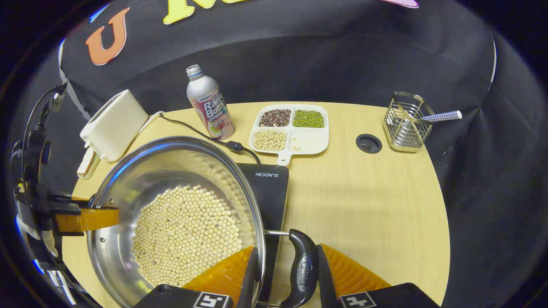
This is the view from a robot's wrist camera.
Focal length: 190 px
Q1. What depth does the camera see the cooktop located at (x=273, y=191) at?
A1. Estimated at 25.0 centimeters.

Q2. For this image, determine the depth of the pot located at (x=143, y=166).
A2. About 20.9 centimeters from the camera.

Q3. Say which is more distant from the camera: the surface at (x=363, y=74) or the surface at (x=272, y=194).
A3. The surface at (x=363, y=74), it's more distant.

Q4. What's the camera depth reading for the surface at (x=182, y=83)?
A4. I'd estimate 53.6 centimeters.

